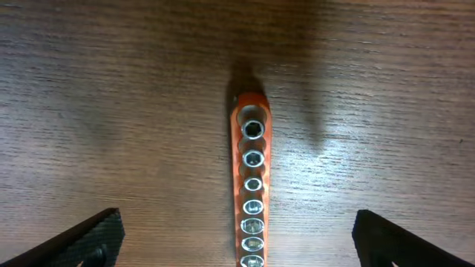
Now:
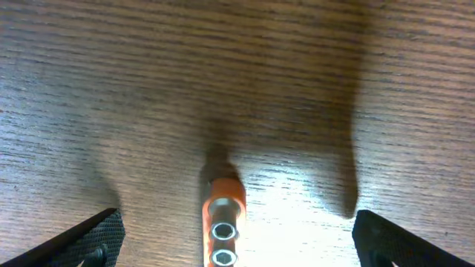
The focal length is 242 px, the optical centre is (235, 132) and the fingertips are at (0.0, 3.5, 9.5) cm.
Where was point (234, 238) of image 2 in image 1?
[263, 137]
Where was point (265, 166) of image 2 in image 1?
[288, 78]
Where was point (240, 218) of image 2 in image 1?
[266, 124]
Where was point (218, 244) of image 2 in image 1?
[248, 144]
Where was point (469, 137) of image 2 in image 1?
out of view
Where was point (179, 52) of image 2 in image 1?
out of view
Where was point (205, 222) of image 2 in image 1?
[233, 133]
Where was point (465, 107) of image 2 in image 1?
out of view
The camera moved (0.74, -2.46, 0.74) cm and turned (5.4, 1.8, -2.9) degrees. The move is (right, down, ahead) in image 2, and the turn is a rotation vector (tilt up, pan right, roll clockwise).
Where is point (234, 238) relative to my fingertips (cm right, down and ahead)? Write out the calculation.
Same point in image 1: (263, 137)
Lens distortion: small
Without the rotation = (263, 137) rotated by (-5.4, -1.8, 2.9) degrees = (255, 161)
Parallax in y = 161 - 238 = -77 px
Pixels from centre = 161 - 132 = 29 px
Depth = (focal length * move down - pixels from centre * move ahead) / parallax = (242 * (-2.46) - 29 * 0.74) / (-77) = (-595.32 - 21.46) / (-77) = -616.78 / (-77) = 8.0 cm
Right of the camera = (x - centre x) * depth / focal length = (234 - 235) * 8.0 / 242 = 0.0 cm
Down from the camera = (y - centre y) * depth / focal length = (238 - 132) * 8.0 / 242 = 3.5 cm
From the fingertips = (right, down, depth) - fingertips = (0.0, 3.5, 8.0) - (0.0, 3.5, 9.5) = (0.0, 0.0, -1.5) cm
Between the fingers? yes
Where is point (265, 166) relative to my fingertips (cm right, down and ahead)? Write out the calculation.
Same point in image 1: (288, 78)
Lens distortion: small
Without the rotation = (288, 78) rotated by (-5.4, -1.8, 2.9) degrees = (281, 104)
Parallax in y = 104 - 166 = -62 px
Pixels from centre = 104 - 132 = -28 px
Depth = (focal length * move down - pixels from centre * move ahead) / parallax = (242 * (-2.46) - (-28) * 0.74) / (-62) = (-595.32 - (-20.72)) / (-62) = -574.6 / (-62) = 9.3 cm
Right of the camera = (x - centre x) * depth / focal length = (265 - 235) * 9.3 / 242 = 1.2 cm
Down from the camera = (y - centre y) * depth / focal length = (166 - 132) * 9.3 / 242 = 1.3 cm
From the fingertips = (right, down, depth) - fingertips = (1.2, 1.3, 9.3) - (0.0, 3.5, 9.5) = (1.2, -2.2, -0.2) cm
Between the fingers? no
